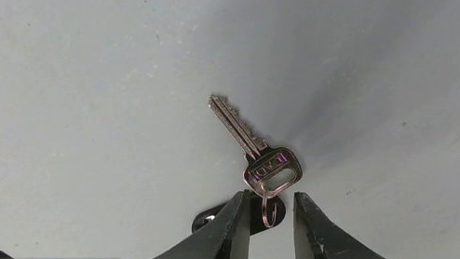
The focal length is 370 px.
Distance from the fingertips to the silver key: 0.6 inches.
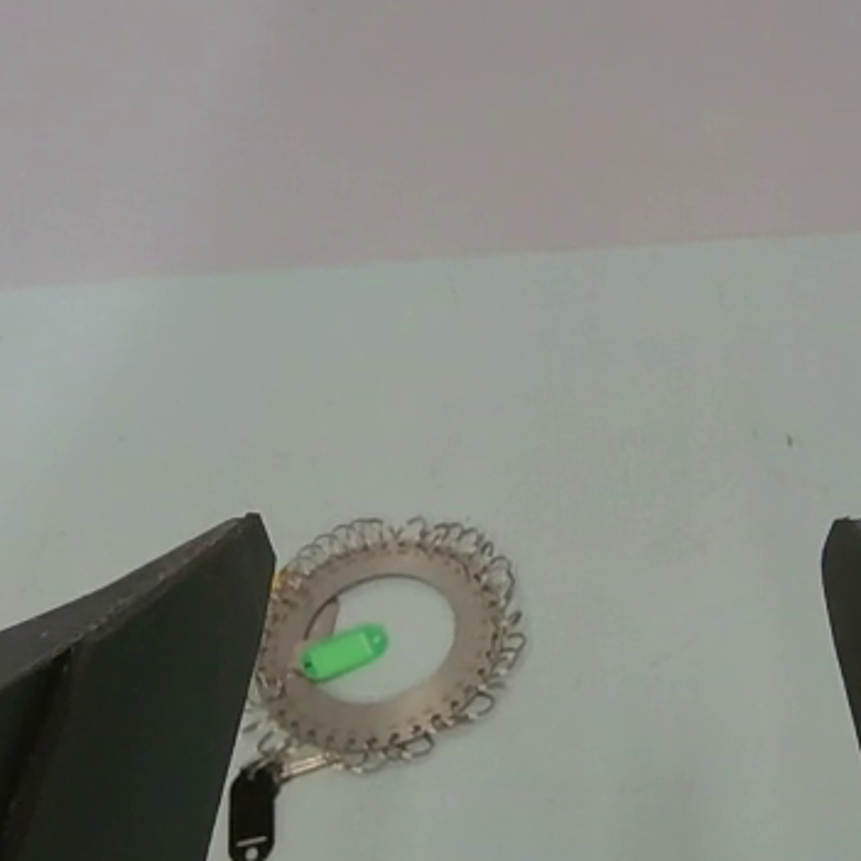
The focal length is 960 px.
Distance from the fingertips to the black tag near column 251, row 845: 15.3 inches.
